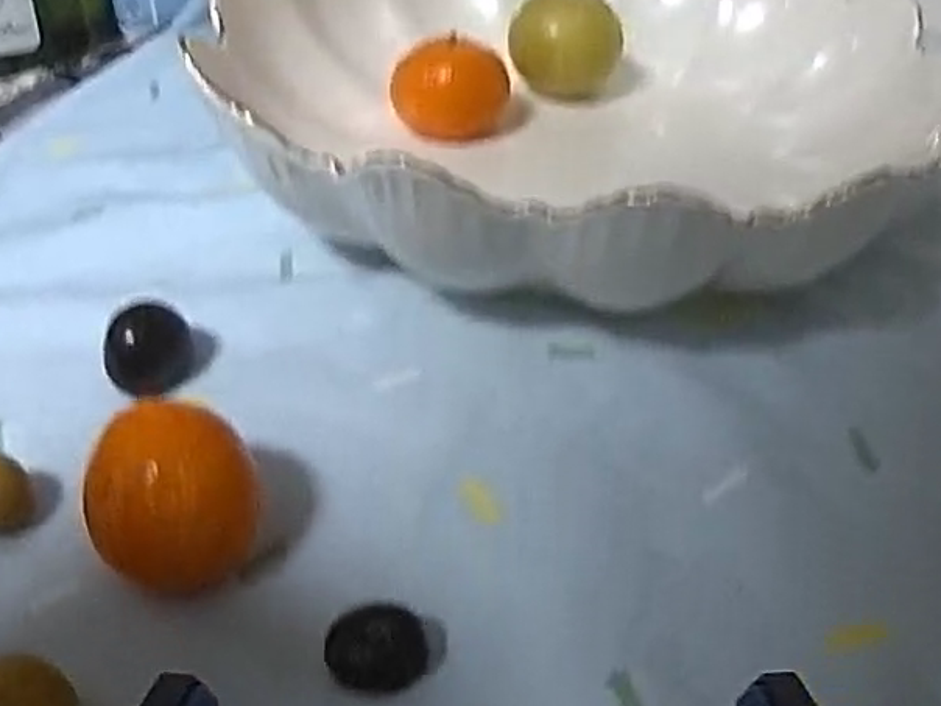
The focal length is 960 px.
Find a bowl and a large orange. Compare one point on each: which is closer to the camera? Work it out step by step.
Bowl: at (778, 116), depth ≈ 36.4 cm
Large orange: at (172, 496), depth ≈ 20.3 cm
Compare the depths: 20.3 < 36.4
Closer: large orange
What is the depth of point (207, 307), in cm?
29.9
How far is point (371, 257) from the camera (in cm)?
31.6
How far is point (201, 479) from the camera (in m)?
0.20
